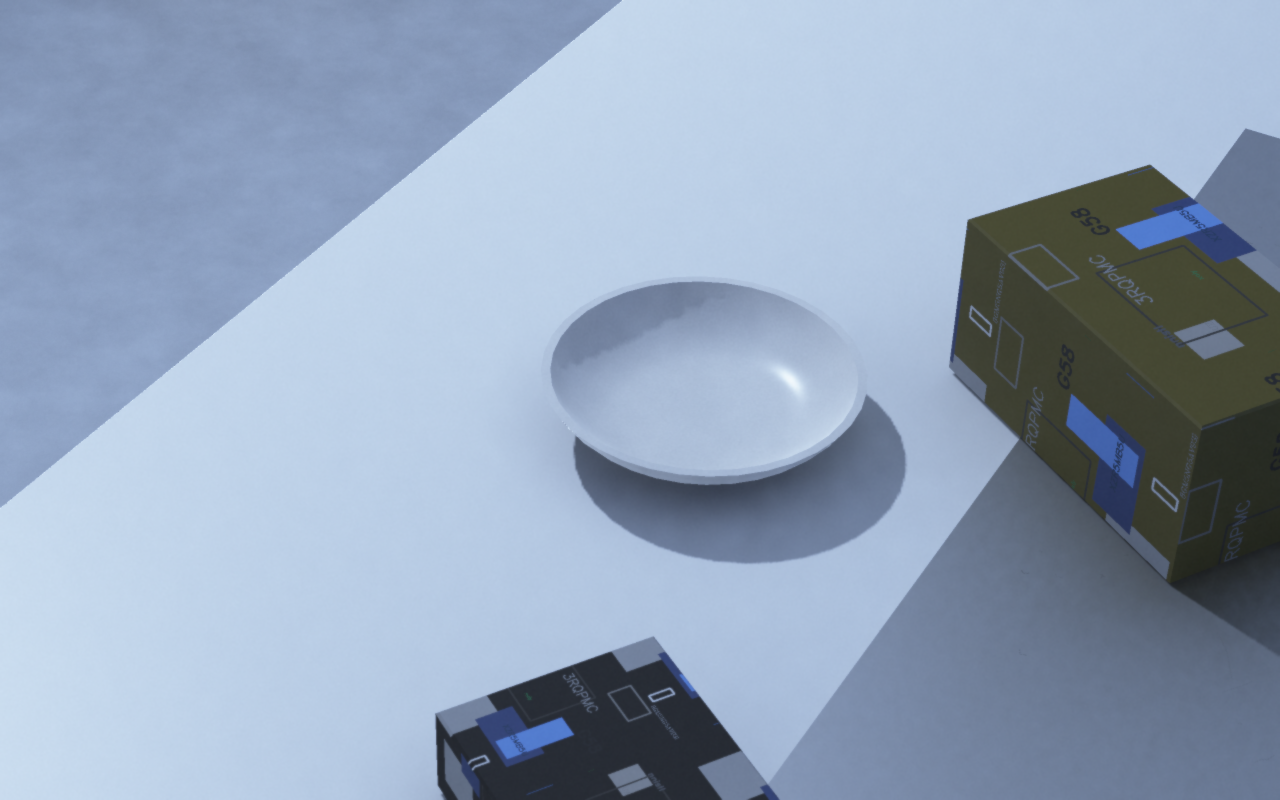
What's the range from the camera to the bowl at x=704, y=379? Measure in millimeters. Just the number. -> 853
Tell me if the surface at x=974, y=261 is beyond 490 millimetres from the camera. (Y/N) -> Y.
Tell me how far into the scene the box at x=1133, y=361 sits, measured from the camera. Measure in millimeters. Just the number. -> 770
